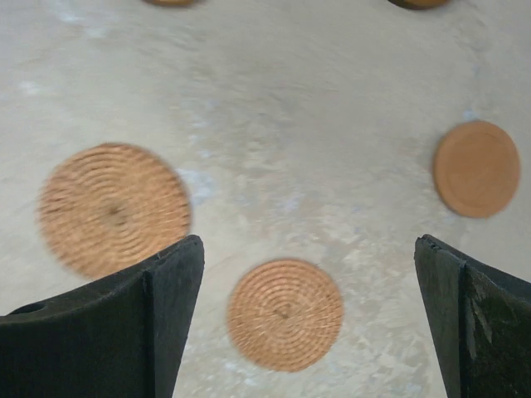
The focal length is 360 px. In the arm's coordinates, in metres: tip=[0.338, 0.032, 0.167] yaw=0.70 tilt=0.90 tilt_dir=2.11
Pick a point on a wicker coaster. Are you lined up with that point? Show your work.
Wicker coaster: pixel (284, 307)
Spot straight below the gripper: (275, 220)
Error right in the image: about 0.008 m
Error up in the image: about -0.075 m
Image right, in the arm's axes = (cos(yaw), sin(yaw)) = (cos(0.70), sin(0.70)) = (0.765, 0.644)
Image up, in the arm's axes = (-sin(yaw), cos(yaw)) = (-0.644, 0.765)
Move = error right * image right + error up * image up = 0.008 * (0.765, 0.644) + (-0.075) * (-0.644, 0.765) = (0.054, -0.052) m
Goal = tip + move = (0.338, 0.032) + (0.054, -0.052) = (0.392, -0.020) m
Distance to move = sqrt(0.054^2 + (-0.052)^2) = 0.075 m
Lined up (within 0.02 m)? 0.075 >= 0.02, so no
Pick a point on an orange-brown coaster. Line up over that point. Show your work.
Orange-brown coaster: pixel (475, 162)
Spot straight below the gripper: (275, 220)
Error right in the image: about 0.184 m
Error up in the image: about 0.051 m
Image right, in the arm's axes = (cos(yaw), sin(yaw)) = (cos(0.70), sin(0.70)) = (0.765, 0.644)
Image up, in the arm's axes = (-sin(yaw), cos(yaw)) = (-0.644, 0.765)
Move = error right * image right + error up * image up = 0.184 * (0.765, 0.644) + 0.051 * (-0.644, 0.765) = (0.108, 0.158) m
Goal = tip + move = (0.338, 0.032) + (0.108, 0.158) = (0.446, 0.190) m
Distance to move = sqrt(0.108^2 + 0.158^2) = 0.191 m
Lined up before the move (within 0.02 m)? 0.191 >= 0.02, so no
